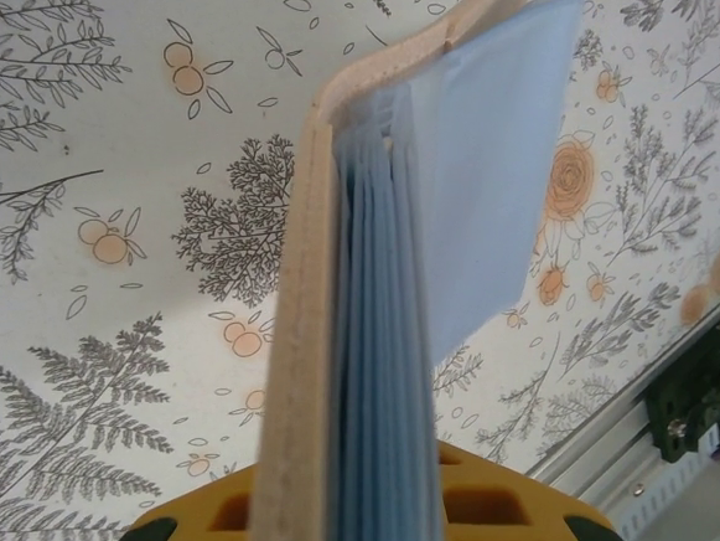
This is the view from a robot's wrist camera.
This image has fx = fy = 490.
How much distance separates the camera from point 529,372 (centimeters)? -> About 26.7 cm.
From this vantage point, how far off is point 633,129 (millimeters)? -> About 268 mm.
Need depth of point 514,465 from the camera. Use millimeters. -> The depth is 277 mm.
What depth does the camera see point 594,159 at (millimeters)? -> Estimated at 258 mm.
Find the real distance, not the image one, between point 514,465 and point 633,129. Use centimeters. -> Somewhere around 19.9 cm.
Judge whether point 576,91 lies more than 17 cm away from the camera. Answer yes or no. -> yes
